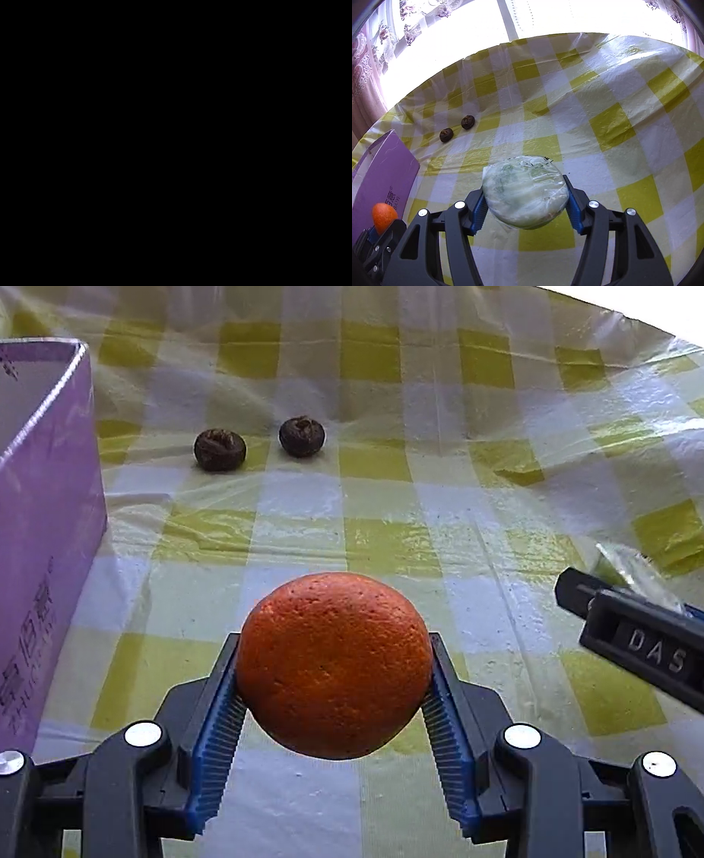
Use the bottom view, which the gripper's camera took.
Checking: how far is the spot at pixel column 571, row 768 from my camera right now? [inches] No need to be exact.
3 inches
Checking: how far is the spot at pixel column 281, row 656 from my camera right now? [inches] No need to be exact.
4 inches
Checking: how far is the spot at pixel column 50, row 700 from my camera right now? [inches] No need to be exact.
7 inches
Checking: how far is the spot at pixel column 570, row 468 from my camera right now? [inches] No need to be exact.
14 inches
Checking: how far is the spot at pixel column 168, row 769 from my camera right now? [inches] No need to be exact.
3 inches
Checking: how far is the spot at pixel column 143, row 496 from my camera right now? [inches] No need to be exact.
12 inches
